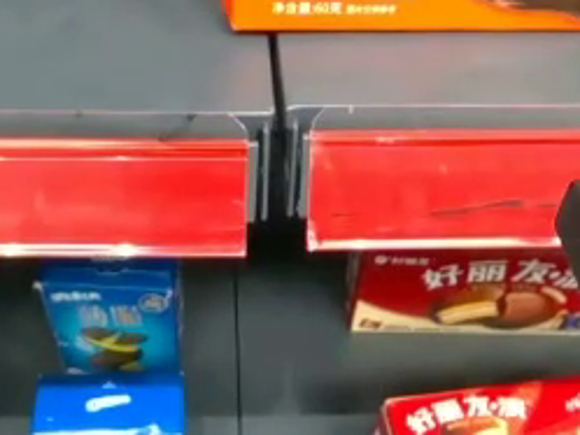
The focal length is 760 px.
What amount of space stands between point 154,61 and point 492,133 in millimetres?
113

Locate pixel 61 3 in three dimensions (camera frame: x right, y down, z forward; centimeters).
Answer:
(-8.6, -8.0, 27.8)

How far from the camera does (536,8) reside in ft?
0.88

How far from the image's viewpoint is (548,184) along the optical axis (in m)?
0.25

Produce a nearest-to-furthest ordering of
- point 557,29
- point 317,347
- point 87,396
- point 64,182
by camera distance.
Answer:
point 64,182 → point 557,29 → point 87,396 → point 317,347

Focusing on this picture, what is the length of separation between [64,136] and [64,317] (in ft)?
1.10

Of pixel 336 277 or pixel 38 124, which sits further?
pixel 336 277

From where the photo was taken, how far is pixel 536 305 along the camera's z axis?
0.65 metres

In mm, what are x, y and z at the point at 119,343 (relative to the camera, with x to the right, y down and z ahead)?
(-130, 96, 569)

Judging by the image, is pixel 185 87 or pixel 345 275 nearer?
pixel 185 87

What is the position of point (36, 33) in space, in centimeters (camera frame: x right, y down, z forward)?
(-9.1, -6.6, 26.6)

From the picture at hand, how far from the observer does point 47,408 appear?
466 millimetres

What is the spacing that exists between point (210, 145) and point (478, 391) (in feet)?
1.16

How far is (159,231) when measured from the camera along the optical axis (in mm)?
247

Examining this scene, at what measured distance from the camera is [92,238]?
9.67 inches

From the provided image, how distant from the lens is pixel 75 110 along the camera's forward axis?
9.44 inches

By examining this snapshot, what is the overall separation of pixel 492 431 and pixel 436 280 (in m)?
0.15

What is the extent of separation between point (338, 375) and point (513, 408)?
0.535ft

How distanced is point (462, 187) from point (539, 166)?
2.5 centimetres

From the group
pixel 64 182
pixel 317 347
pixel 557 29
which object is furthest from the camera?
pixel 317 347

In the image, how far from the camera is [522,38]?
0.27 m

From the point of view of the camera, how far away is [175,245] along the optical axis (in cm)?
24.9

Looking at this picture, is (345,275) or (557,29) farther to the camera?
(345,275)
